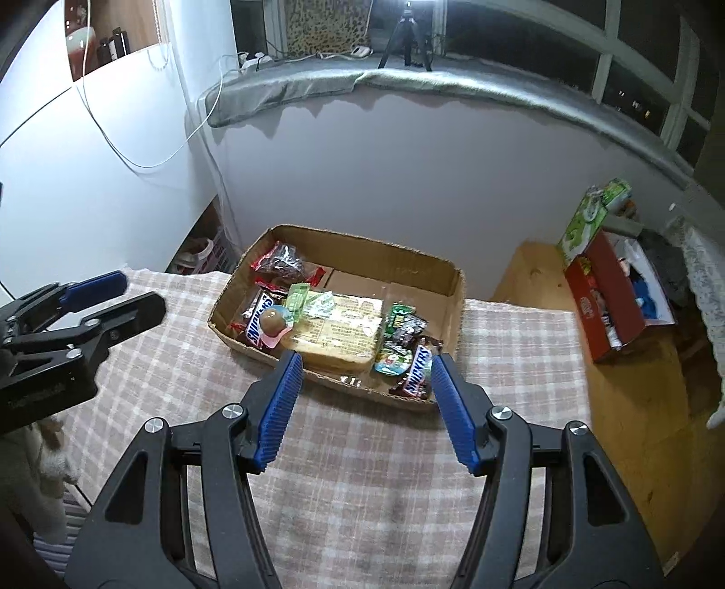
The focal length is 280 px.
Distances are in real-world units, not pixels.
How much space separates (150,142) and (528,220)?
1.025 metres

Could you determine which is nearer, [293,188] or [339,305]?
[339,305]

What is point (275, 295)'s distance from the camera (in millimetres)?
302

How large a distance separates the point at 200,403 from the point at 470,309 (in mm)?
365

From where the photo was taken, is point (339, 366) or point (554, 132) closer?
point (339, 366)

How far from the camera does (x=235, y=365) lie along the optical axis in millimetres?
309

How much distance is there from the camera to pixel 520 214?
701mm

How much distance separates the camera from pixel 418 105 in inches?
20.34

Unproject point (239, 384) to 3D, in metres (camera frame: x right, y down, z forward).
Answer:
(-0.149, 0.117, 0.295)

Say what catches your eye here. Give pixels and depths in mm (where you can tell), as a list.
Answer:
- red box (611,307)
- shallow cardboard box (363,243): 343 mm
- wooden side table (535,272): 703 mm
- chocolate egg (273,323): 273 mm

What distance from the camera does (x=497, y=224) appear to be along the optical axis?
74.4 cm

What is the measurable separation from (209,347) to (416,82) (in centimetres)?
61.9

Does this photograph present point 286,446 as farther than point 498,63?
No

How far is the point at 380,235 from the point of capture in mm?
843

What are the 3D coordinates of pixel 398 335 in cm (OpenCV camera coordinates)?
(3.7, 5.3, 30.1)

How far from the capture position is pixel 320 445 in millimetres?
256

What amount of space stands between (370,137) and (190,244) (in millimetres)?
661

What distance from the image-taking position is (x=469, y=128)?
536 mm
